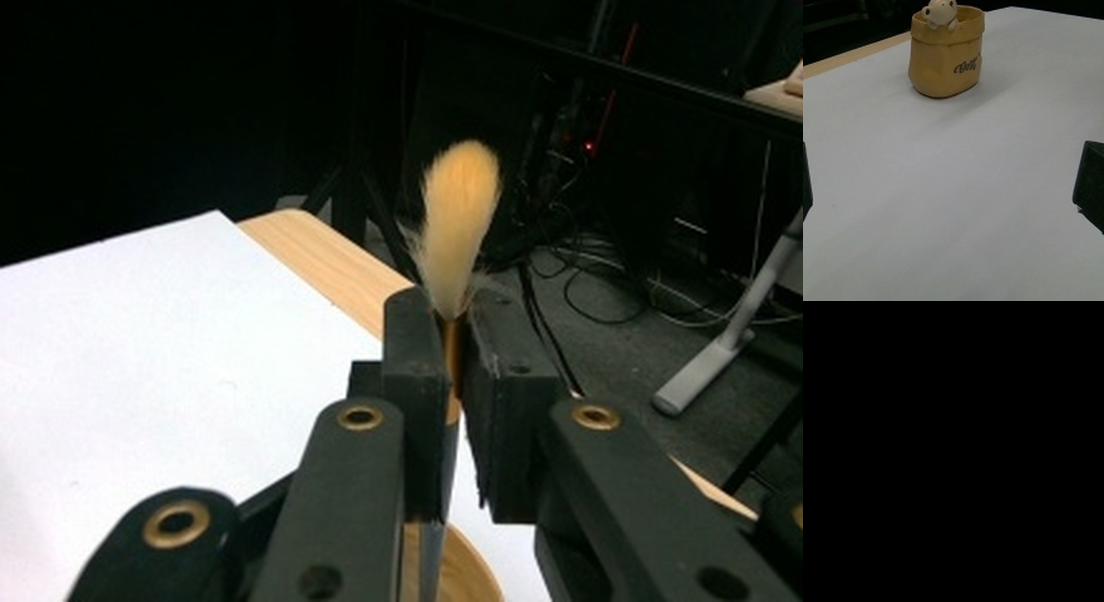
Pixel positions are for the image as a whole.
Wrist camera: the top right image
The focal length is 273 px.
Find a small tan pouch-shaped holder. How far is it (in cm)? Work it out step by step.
Position in the image: (946, 56)
Edge pixels: (911, 47), (980, 51)
Apparent span = sqrt((980 - 911)^2 + (51 - 47)^2) = 69 px
Physical span: about 7.3 cm
Depth = focal length * physical span / apparent span = 273 * 7.3 / 69 = 28.9 cm
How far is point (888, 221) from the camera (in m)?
0.182
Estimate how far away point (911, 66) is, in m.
0.304
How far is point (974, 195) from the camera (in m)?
0.196
